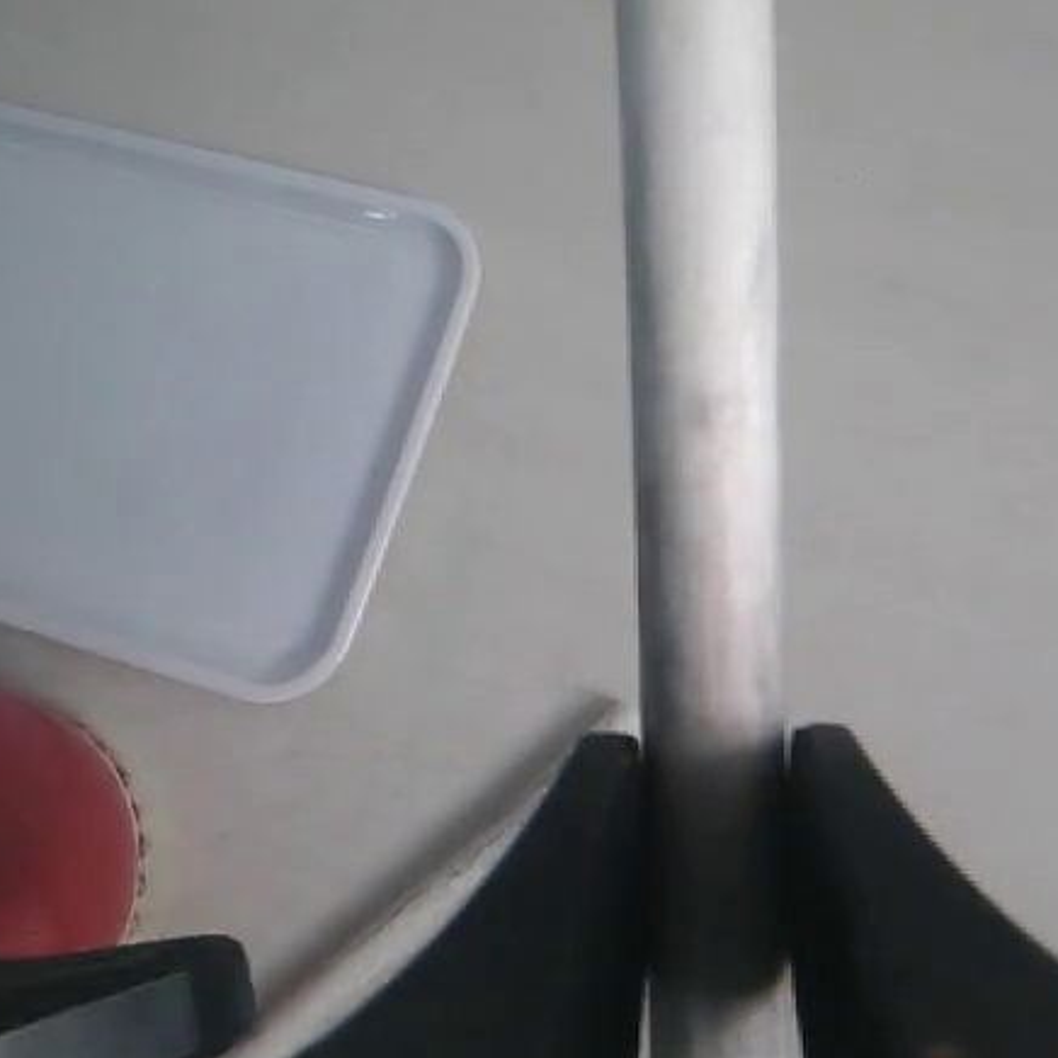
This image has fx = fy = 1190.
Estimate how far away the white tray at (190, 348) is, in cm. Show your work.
Physical size ≈ 20.0 cm
Opposite edges: (96, 651), (210, 155)
Size in the image = √((210 - 96)² + (651 - 155)²) = 509 px
Distance from the camera = focal length · physical size / size in the image = 1190 · 20.0 / 509 = 46.8 cm
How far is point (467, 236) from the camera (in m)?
0.460
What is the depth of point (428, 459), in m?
0.446
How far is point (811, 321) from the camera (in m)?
0.439
